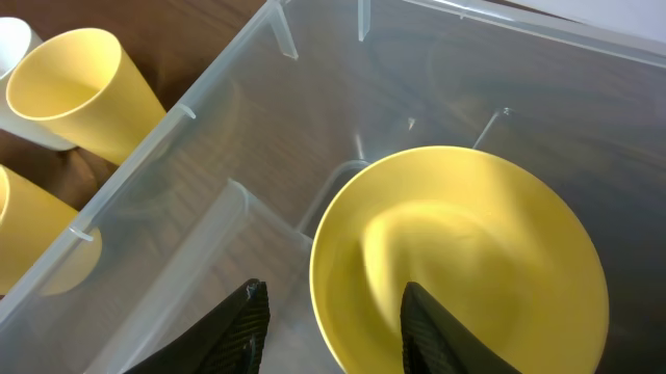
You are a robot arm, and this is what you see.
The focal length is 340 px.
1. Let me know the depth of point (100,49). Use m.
0.227 m
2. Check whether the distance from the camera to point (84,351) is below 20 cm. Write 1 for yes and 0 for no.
1
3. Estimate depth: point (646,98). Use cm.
10.6 cm
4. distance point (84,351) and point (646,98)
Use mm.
198 mm
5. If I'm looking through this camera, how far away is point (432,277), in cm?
15.6 cm
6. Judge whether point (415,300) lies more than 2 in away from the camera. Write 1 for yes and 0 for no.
1
